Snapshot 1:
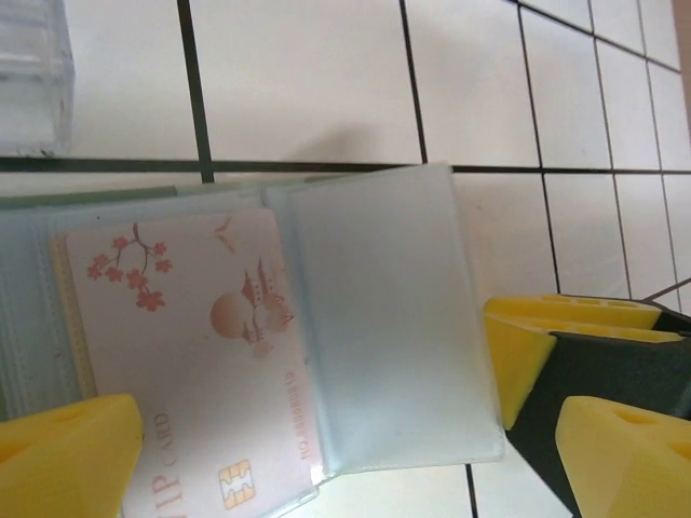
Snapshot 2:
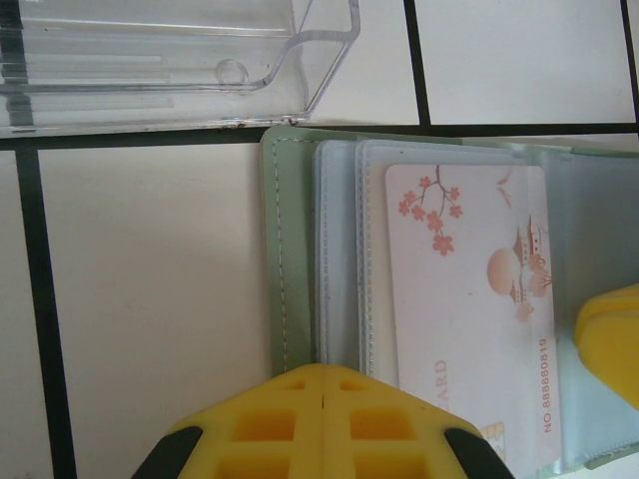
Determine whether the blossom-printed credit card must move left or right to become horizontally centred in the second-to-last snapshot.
Right

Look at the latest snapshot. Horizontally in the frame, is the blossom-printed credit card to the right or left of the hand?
Right

